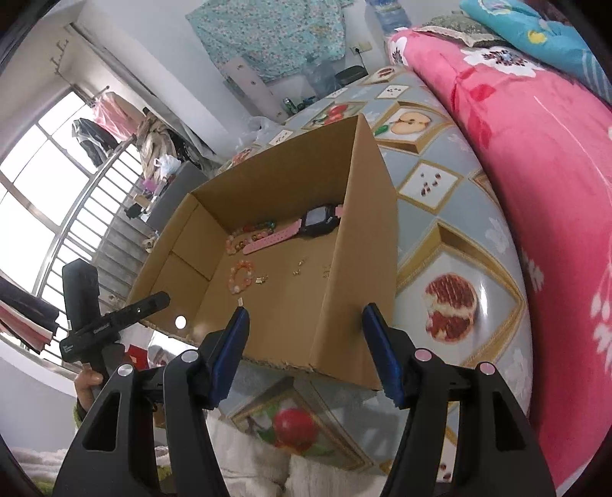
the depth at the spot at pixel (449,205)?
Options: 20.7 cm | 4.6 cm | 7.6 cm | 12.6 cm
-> 20.7 cm
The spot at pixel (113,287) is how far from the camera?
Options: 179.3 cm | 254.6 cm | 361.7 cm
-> 179.3 cm
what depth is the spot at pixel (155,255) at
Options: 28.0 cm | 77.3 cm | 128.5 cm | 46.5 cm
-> 28.0 cm
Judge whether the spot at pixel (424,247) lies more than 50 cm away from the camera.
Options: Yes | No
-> No
